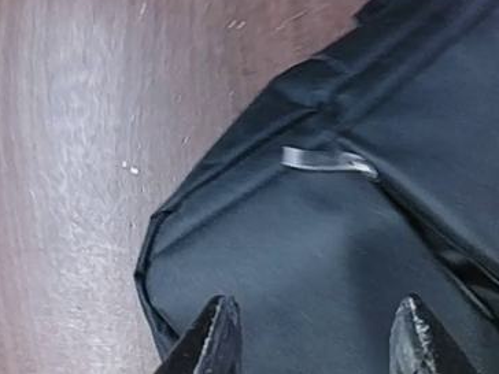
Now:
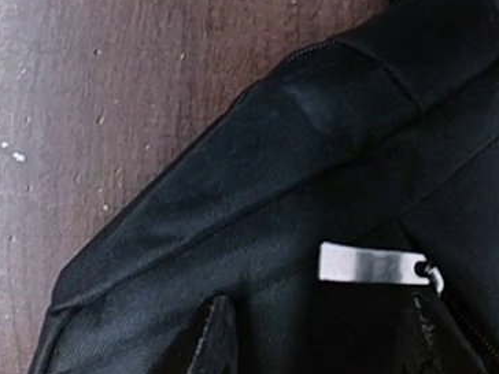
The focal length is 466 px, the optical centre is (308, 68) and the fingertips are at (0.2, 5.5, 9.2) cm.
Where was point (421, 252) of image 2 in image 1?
[352, 152]
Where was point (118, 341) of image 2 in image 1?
[190, 224]
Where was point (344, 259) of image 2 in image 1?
[298, 155]
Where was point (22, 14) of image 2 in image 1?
[128, 83]
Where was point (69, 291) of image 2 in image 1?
[162, 205]
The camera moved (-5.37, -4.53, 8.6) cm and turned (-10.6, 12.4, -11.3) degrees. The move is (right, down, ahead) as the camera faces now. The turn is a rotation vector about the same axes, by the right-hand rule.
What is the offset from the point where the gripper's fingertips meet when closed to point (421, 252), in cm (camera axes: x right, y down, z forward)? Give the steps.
Match in image 1: (352, 152)
Lens distortion: large, but it mostly cancels out here
Corrected for the turn = (352, 152) rotated by (10.6, -12.4, 11.3) degrees = (242, 62)
Disparity in y = 62 - 252 = -190 px
Pixels from centre = 62 - 68 = -6 px
Depth = (focal length · move down - pixels from centre · move ahead) / disparity = (466 · (-4.53) - (-6) · 8.6) / (-190) = (-2110.98 - (-51.6)) / (-190) = -2059.38 / (-190) = 10.8 cm
Right of the camera ≈ 2.8 cm
Down from the camera ≈ 4.6 cm
Offset = (right, down, depth) - fingertips = (2.8, 4.6, 10.8) - (0.2, 5.5, 9.2) = (2.6, -0.9, 1.6) cm
Between the fingers? no
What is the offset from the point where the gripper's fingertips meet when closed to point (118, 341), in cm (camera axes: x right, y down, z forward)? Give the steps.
Match in image 1: (190, 224)
Lens distortion: too large to triangulate
Depth by eye ≈ 8.6 cm
Right of the camera ≈ -4.3 cm
Down from the camera ≈ 6.1 cm
Offset = (right, down, depth) - fingertips = (-4.3, 6.1, 8.6) - (0.2, 5.5, 9.2) = (-4.5, 0.6, -0.6) cm
Between the fingers? maybe
